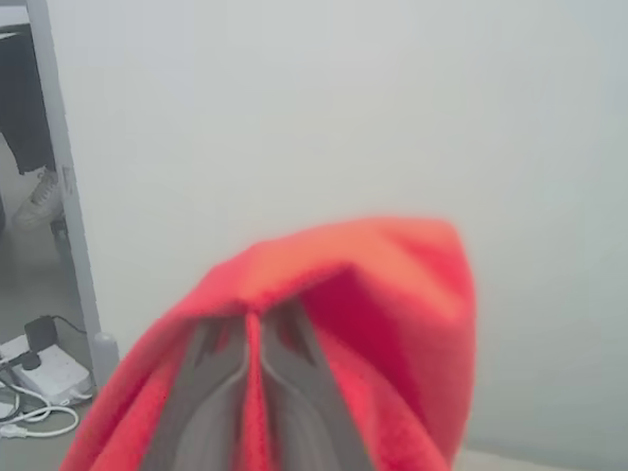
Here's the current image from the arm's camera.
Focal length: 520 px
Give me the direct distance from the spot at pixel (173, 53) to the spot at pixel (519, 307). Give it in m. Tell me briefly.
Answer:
Looks like 0.483 m.
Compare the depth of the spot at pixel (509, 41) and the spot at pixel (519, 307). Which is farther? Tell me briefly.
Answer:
That would be the spot at pixel (519, 307).
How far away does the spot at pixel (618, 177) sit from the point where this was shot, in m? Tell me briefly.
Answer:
Approximately 0.546 m.
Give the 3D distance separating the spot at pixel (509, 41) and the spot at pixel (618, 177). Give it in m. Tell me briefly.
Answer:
Somewhere around 0.176 m.
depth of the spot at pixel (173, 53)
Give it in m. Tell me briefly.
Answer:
0.562 m.
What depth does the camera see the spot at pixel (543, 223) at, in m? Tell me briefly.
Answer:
Somewhere near 0.576 m.
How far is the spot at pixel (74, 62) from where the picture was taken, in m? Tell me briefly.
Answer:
The camera is 0.580 m from the spot at pixel (74, 62).
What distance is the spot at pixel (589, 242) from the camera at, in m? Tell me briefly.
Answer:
0.576 m.
